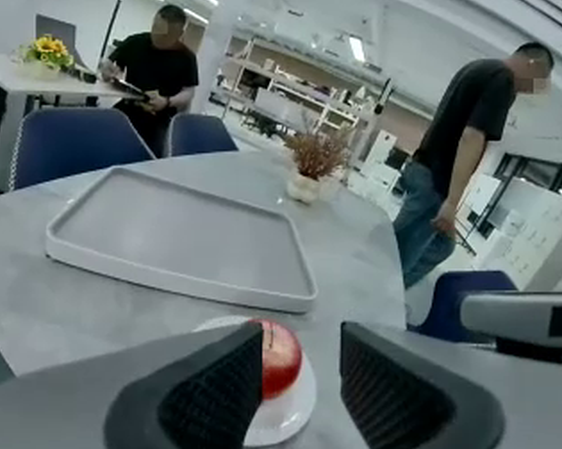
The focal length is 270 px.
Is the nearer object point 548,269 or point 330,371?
point 330,371

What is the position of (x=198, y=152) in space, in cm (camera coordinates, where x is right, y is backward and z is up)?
(-29.2, -91.4, 25.1)

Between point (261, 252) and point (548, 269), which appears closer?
point (261, 252)

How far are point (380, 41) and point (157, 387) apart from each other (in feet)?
15.755

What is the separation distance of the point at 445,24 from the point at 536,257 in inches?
130.20

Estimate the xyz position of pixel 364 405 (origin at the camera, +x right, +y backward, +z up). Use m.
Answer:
(0.031, -0.093, -0.071)

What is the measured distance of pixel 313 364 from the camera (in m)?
0.329

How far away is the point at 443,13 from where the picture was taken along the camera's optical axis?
6.155ft

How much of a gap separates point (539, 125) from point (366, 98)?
3154 mm

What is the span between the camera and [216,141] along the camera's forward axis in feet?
3.311

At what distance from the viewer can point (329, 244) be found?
2.096 feet

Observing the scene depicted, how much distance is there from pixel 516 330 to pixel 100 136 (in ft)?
2.585

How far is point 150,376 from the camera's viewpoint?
0.071m

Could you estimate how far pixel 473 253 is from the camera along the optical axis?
4.769 metres

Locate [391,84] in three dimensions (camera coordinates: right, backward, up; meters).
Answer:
(1.107, -2.357, 1.407)

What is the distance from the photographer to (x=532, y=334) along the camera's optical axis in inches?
4.53

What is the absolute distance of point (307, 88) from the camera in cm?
263.4

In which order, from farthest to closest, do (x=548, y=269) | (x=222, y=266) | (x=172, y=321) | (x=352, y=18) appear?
(x=352, y=18) → (x=548, y=269) → (x=222, y=266) → (x=172, y=321)

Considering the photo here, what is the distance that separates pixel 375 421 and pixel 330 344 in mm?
303

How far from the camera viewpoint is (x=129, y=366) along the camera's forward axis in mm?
75

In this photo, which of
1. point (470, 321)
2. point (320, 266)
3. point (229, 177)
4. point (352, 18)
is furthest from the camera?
point (352, 18)

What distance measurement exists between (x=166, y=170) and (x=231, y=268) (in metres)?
0.363

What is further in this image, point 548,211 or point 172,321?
point 548,211
